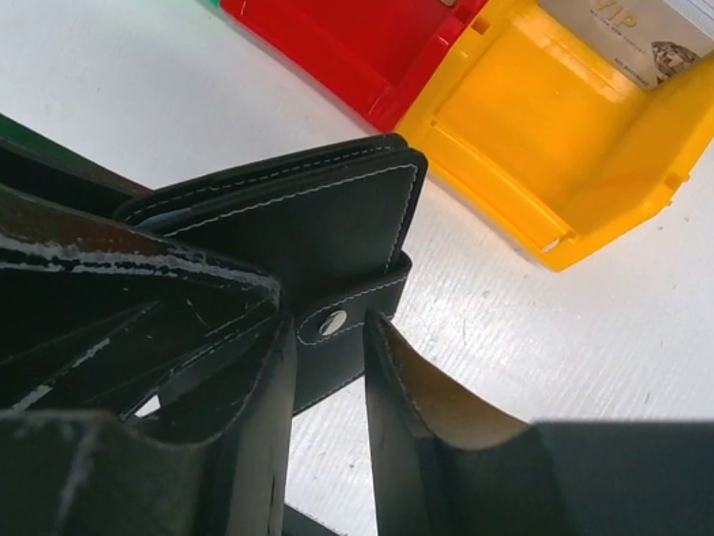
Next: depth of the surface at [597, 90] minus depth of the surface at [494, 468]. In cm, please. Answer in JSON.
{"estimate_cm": 27.2}
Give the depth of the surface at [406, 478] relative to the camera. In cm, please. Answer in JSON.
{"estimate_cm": 6.9}
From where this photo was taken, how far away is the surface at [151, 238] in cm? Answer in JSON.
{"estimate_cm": 9.6}
